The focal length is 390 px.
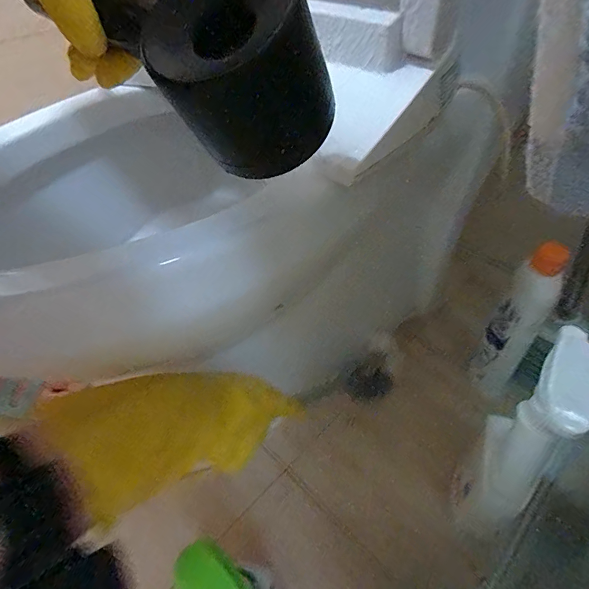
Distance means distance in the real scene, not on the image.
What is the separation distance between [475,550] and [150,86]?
66.6cm

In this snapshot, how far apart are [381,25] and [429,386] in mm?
479

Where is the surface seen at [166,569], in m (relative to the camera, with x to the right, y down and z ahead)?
(-0.145, 0.314, 0.450)

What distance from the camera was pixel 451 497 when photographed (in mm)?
503

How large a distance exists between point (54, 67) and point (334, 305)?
1428mm

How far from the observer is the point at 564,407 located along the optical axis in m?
0.290

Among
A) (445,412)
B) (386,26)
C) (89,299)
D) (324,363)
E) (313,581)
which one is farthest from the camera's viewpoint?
(324,363)

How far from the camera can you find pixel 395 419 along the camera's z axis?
1.891 feet

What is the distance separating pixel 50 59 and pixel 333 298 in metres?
1.427

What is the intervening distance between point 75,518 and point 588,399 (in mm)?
354

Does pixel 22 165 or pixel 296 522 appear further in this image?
pixel 296 522

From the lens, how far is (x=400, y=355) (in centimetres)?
61.9

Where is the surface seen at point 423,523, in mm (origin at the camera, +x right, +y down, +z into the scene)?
(161, 285, 487)

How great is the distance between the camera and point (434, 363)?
23.58 inches

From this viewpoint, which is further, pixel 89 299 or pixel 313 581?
pixel 313 581

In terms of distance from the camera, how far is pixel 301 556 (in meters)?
0.469

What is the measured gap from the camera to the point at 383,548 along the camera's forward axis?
46.7 centimetres

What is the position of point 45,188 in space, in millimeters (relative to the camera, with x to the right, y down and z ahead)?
(-249, -107, 388)

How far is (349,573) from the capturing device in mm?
454

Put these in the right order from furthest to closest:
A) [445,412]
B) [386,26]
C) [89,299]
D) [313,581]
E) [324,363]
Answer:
[324,363] → [445,412] → [313,581] → [89,299] → [386,26]

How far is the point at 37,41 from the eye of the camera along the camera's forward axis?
1.318 meters

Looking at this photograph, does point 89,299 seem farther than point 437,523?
No

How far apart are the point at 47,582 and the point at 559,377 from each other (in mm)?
359
